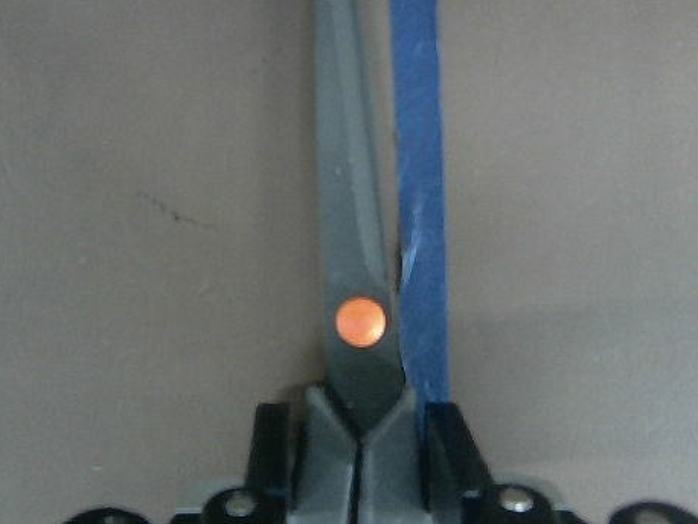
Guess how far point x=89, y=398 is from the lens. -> 15.0 centimeters.
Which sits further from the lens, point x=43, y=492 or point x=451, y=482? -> Point x=43, y=492.
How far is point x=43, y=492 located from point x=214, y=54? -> 10.2 centimeters.
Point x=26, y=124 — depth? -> 14.1 centimeters.
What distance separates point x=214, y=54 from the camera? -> 14.3 centimeters.
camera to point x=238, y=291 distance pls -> 15.1 centimeters.
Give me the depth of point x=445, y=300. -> 15.7 centimeters.
